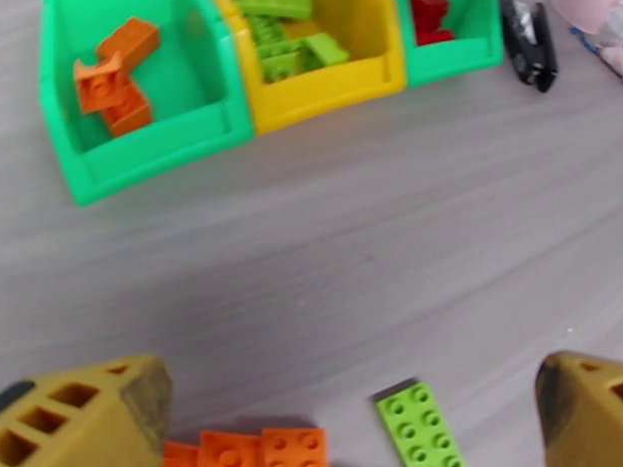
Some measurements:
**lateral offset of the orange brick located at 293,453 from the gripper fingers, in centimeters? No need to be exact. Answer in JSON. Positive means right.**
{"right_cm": -3}

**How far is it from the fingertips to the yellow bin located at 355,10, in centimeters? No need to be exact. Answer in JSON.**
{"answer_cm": 29}

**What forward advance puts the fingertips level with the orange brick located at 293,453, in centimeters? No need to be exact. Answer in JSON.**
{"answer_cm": 3}

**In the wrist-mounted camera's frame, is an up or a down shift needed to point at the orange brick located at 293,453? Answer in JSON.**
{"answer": "down"}

